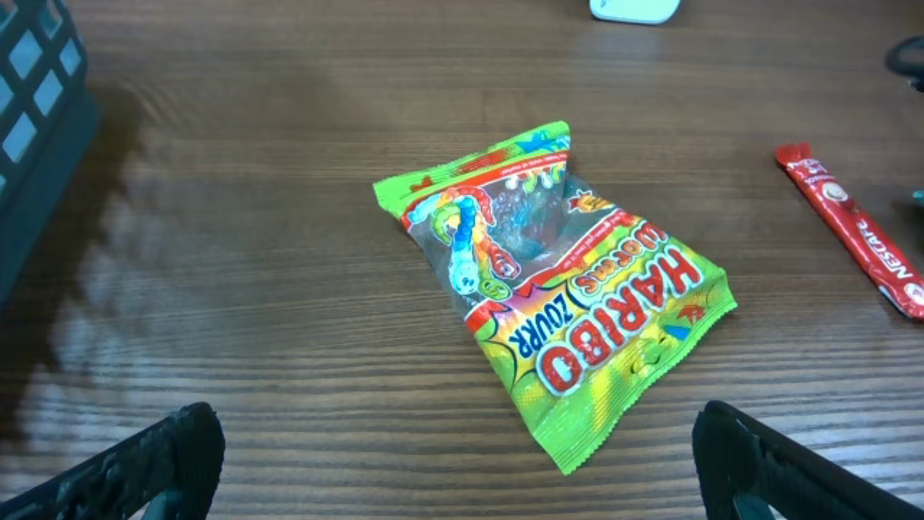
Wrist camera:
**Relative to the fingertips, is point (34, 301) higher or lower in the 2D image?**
Higher.

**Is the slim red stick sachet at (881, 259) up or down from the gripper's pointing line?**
Down.

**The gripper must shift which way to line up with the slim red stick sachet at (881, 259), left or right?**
Right.

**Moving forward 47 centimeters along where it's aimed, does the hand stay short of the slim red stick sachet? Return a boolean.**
False

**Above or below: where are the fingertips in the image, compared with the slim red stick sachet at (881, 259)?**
Below.

